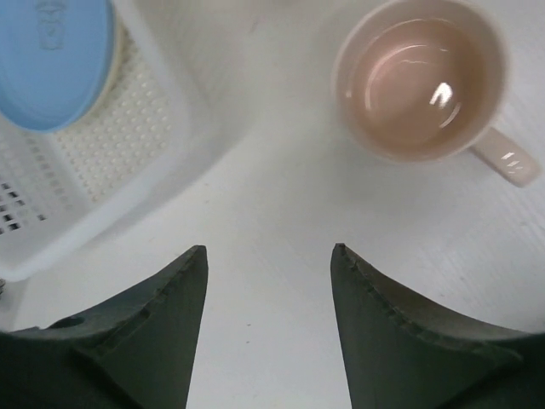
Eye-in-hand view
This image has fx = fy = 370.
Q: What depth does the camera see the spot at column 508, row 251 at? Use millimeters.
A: About 271 mm.
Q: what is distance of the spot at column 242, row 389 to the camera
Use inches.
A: About 15.4 in.
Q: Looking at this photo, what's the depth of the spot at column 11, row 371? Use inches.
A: About 1.6 in.
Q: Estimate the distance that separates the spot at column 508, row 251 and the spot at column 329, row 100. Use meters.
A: About 0.177 m.
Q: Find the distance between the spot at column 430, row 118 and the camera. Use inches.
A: About 10.5 in.
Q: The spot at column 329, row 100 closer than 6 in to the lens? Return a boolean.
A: False
